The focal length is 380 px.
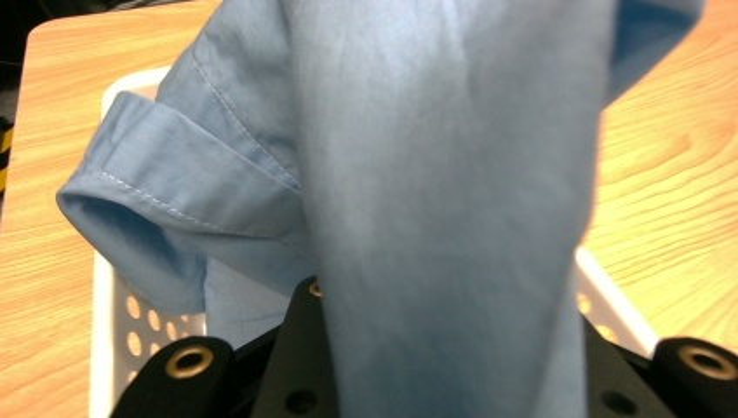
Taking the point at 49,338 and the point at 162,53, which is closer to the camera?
the point at 49,338

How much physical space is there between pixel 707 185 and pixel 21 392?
427mm

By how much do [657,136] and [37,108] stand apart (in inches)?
18.81

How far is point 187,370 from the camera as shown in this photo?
6.5cm

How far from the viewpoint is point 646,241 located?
23.9 cm

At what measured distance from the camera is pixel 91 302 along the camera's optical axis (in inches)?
7.81

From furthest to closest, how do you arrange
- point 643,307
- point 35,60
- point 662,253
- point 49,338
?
1. point 35,60
2. point 662,253
3. point 643,307
4. point 49,338

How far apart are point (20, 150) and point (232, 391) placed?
29.3 cm

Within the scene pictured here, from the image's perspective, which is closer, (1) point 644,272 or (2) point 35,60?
(1) point 644,272

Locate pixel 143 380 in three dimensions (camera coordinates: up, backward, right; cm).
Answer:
(-2.8, -6.2, -3.7)

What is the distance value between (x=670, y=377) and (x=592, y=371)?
14mm

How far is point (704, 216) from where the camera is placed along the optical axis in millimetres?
253

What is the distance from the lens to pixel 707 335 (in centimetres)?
20.5

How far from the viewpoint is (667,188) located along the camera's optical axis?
0.266 meters

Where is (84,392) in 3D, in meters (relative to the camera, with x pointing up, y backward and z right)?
(-0.085, -0.174, -0.132)

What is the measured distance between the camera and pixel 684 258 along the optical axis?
23.3 cm

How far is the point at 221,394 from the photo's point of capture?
6.3cm

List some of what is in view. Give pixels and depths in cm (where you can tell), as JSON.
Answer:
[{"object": "cloth", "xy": [453, 201]}, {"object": "basket", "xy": [112, 305], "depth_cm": 12.4}]
